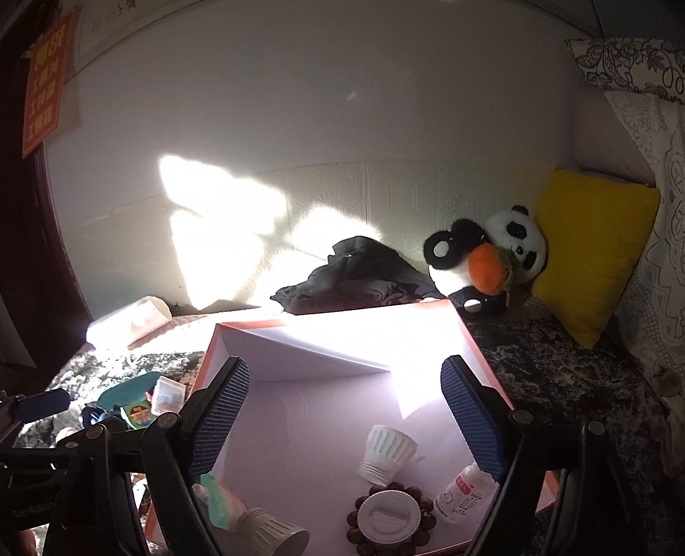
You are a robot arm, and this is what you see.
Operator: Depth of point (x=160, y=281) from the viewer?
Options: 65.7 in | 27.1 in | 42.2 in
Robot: 27.1 in
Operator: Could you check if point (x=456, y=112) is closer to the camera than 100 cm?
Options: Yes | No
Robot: Yes
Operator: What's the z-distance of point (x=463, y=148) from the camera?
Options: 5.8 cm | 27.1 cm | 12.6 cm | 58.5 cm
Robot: 58.5 cm
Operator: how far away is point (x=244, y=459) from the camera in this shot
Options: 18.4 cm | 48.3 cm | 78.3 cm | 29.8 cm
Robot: 29.8 cm
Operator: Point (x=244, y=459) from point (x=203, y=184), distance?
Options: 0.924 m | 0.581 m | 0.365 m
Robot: 0.581 m
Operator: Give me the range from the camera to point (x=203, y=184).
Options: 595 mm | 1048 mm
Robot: 595 mm
